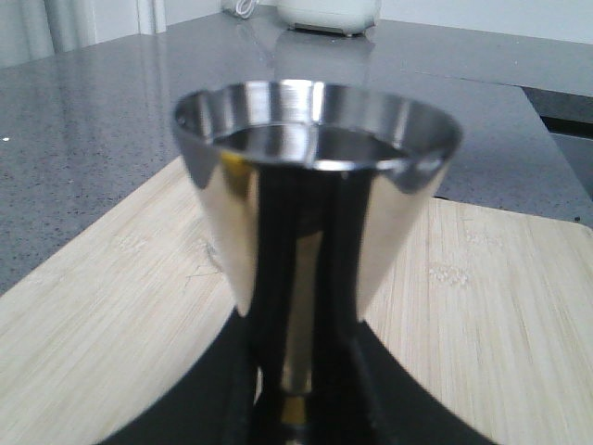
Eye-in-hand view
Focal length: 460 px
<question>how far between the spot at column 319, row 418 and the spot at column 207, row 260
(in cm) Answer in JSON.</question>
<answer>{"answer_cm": 14.7}</answer>
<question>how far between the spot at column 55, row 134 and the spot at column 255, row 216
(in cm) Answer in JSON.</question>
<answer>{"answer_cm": 39.3}</answer>
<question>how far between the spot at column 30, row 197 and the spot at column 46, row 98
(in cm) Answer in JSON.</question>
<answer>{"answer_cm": 21.3}</answer>
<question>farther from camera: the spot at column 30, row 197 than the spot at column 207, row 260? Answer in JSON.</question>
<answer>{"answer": true}</answer>
